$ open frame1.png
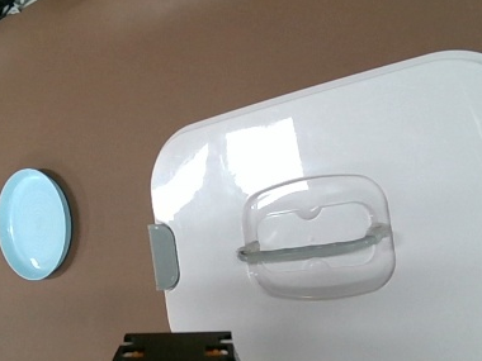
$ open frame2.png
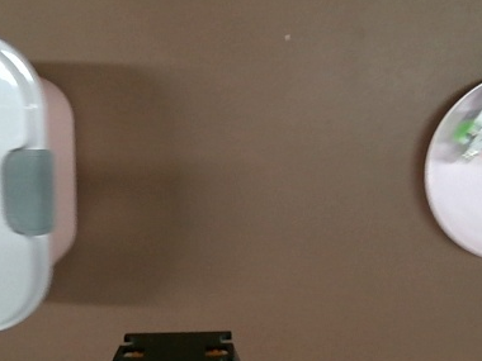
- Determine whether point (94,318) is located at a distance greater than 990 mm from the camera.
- no
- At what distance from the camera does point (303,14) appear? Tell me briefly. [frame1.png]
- Maybe 564 mm.
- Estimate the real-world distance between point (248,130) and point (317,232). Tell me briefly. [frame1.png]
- Straight line: 105 mm.
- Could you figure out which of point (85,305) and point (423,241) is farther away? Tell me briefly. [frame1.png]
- Point (85,305), I'd say.
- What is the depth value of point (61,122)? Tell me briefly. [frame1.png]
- About 768 mm from the camera.
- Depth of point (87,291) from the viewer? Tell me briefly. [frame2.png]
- 527 mm from the camera.
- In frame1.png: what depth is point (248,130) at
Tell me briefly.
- Approximately 426 mm.
